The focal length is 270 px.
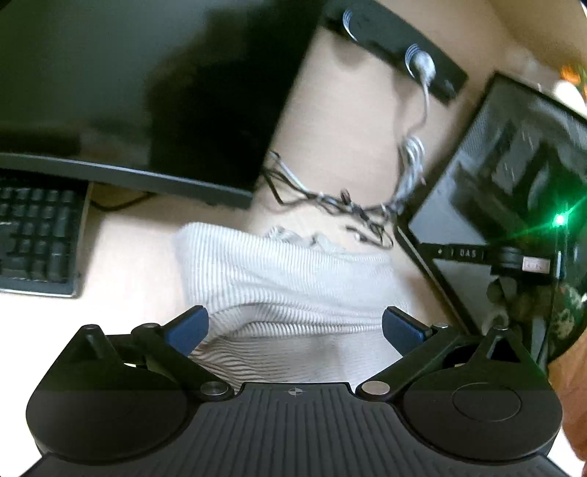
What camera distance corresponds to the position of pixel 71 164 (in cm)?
17.5

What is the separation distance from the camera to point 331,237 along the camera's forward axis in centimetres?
45.4

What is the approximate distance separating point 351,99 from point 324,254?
280 mm

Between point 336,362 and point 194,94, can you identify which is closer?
point 194,94

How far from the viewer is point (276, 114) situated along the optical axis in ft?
0.70

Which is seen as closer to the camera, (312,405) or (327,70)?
(312,405)

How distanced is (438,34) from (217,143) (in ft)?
1.46

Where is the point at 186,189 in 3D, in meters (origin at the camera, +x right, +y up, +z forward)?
(-0.096, 0.049, 0.230)

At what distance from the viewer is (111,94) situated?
0.520 ft

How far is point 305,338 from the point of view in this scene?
0.24 meters

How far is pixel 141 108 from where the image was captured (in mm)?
175

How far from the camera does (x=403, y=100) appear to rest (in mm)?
428

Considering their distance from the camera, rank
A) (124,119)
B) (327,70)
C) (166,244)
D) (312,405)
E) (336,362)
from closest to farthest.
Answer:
(312,405)
(124,119)
(336,362)
(166,244)
(327,70)

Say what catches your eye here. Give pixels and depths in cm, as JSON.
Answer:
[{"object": "striped garment", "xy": [289, 271], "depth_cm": 28.0}]

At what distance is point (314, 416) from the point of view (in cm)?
5.1

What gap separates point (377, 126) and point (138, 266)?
44.6 centimetres

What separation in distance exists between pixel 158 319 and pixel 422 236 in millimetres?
462

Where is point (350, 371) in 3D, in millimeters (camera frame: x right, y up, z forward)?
(52, -118, 235)
